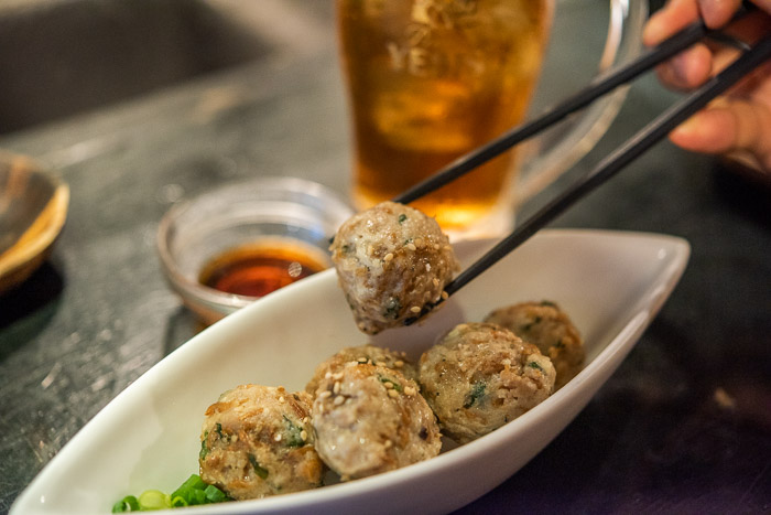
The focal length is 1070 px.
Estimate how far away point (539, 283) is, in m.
0.361
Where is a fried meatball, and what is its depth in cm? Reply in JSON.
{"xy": [482, 379], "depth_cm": 29.9}
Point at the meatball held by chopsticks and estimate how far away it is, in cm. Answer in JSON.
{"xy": [391, 265], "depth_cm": 30.1}
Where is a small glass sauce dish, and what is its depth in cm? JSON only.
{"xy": [248, 242], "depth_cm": 41.0}
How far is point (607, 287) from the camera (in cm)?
35.7
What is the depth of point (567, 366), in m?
0.331
